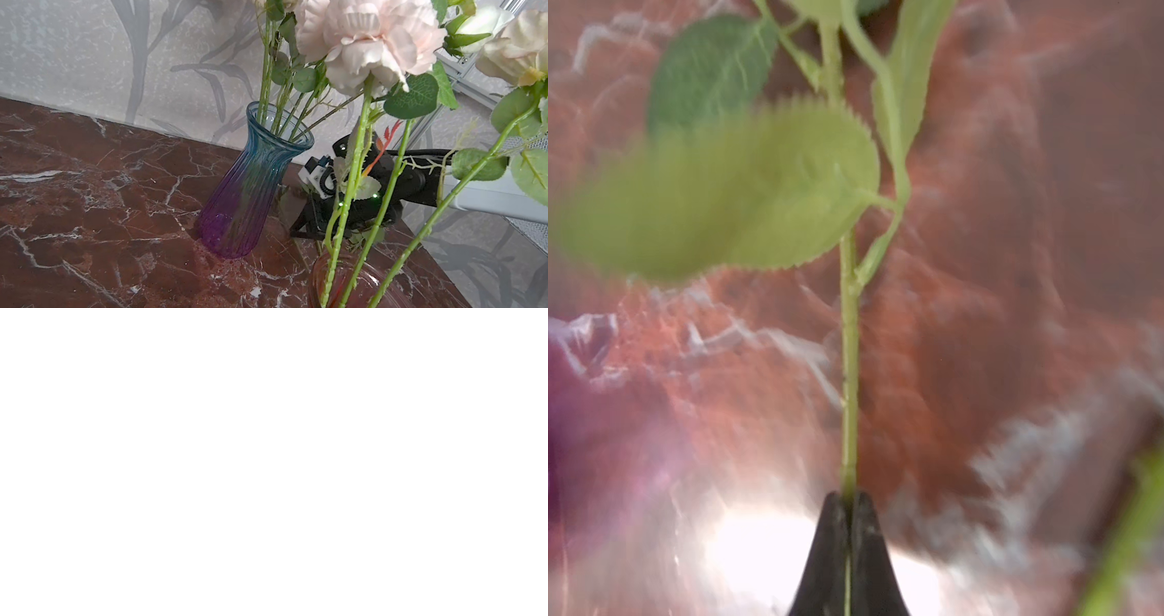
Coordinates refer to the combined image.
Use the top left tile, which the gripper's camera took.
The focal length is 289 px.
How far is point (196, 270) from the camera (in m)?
0.427
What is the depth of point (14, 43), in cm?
51.3
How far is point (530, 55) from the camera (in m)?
0.242
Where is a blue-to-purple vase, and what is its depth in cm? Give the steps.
Location: (250, 194)
Opposite edges: (212, 253), (286, 112)
Size in the image = √((286 − 212)² + (253 − 112)²) = 159 px
Physical size ≈ 23.0 cm
Distance = focal length × physical size / size in the image = 289 × 23.0 / 159 = 41.8 cm
